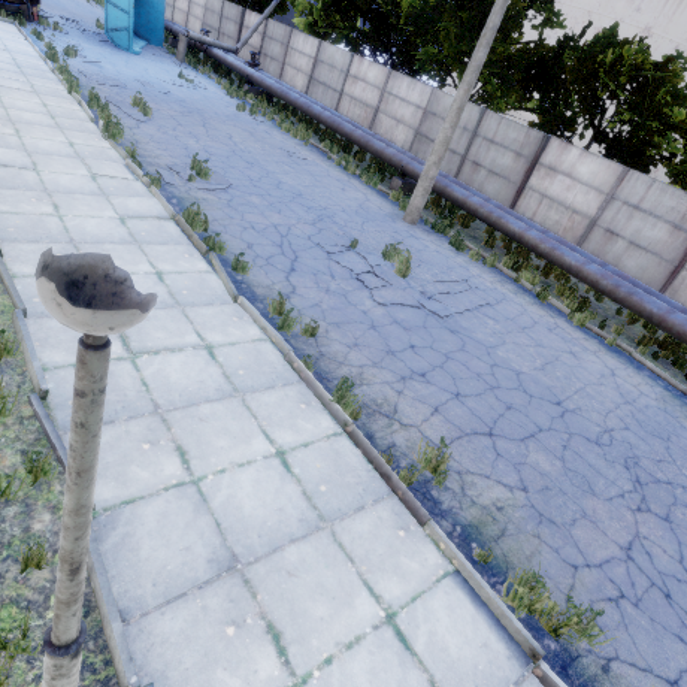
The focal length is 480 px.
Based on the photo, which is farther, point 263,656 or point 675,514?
point 675,514

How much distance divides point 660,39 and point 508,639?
3656 inches

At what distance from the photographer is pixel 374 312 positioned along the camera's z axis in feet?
30.0

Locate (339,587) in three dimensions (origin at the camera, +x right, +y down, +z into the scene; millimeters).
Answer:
(-32, 2209, 4522)

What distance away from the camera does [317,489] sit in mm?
5335

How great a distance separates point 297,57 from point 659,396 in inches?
975

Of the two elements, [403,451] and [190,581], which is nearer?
[190,581]

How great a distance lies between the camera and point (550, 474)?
6906 mm

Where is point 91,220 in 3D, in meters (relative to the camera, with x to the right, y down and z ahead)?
(-4.50, -2.23, 8.47)

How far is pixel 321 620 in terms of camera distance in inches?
167

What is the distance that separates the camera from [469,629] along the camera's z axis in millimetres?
4570

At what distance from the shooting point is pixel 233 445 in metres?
5.43

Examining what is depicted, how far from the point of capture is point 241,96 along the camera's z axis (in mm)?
23254

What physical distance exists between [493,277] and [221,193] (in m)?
7.67

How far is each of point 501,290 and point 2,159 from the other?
1159 cm

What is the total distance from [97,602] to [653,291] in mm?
13989

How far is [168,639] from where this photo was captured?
3.75 metres

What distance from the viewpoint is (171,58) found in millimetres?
26491

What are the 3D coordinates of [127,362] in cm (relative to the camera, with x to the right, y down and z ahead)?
(-265, 21, 594)

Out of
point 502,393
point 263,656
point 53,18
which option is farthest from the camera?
point 53,18

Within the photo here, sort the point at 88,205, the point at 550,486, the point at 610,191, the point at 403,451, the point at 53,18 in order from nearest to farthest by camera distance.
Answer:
the point at 403,451 < the point at 550,486 < the point at 88,205 < the point at 610,191 < the point at 53,18

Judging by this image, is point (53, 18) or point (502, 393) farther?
point (53, 18)

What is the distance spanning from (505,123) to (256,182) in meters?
9.90
